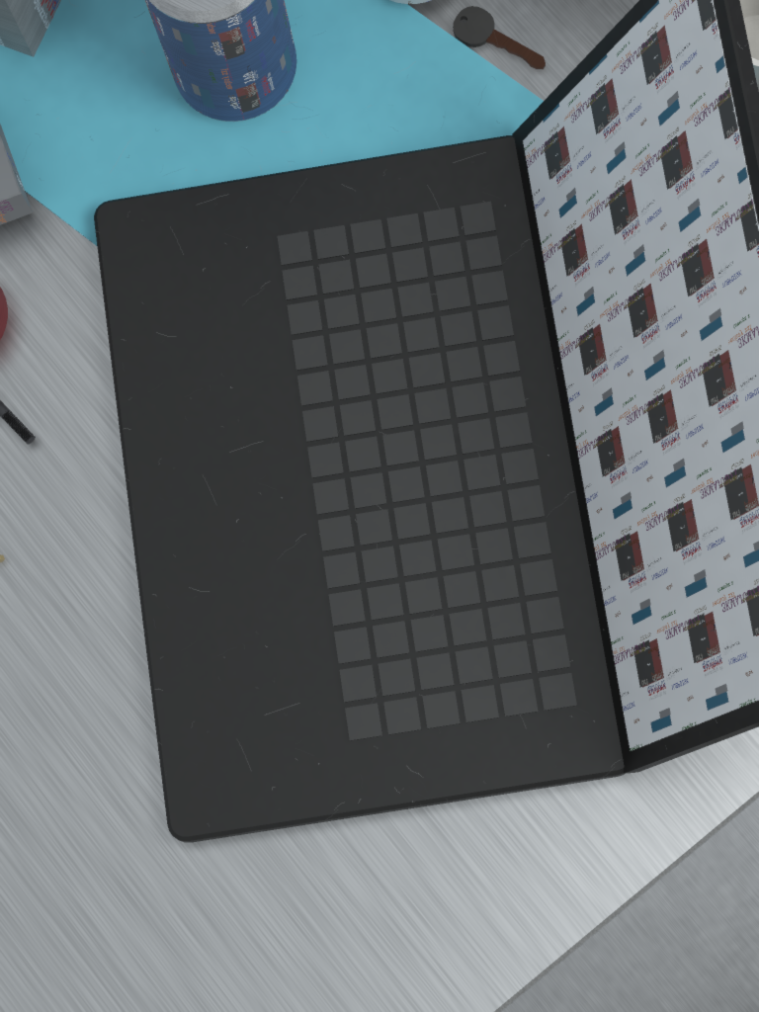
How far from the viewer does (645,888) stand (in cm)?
103.9

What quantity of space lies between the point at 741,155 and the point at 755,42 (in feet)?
0.774

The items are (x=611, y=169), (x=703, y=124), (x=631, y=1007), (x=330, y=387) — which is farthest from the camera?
(x=631, y=1007)

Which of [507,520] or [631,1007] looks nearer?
[507,520]

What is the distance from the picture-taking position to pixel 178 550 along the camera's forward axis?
107.9 cm

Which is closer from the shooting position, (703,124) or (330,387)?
(703,124)

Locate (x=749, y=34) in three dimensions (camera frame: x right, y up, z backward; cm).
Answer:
(19.4, 24.7, -113.6)

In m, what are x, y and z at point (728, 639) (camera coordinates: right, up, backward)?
(0.152, -0.058, -0.947)

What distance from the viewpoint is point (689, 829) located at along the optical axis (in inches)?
41.08

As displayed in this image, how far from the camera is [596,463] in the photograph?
1.052 metres

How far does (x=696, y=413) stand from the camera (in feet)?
3.165

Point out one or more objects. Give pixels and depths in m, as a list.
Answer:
- laptop (453,449): 1.082 m
- bolt (16,424): 1.108 m

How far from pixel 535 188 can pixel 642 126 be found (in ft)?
0.364

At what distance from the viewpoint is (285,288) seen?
1108 millimetres

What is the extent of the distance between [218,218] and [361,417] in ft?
0.430

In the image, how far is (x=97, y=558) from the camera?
1.095m

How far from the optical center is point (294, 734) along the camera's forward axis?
41.47 inches

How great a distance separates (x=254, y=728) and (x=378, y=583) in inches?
3.67
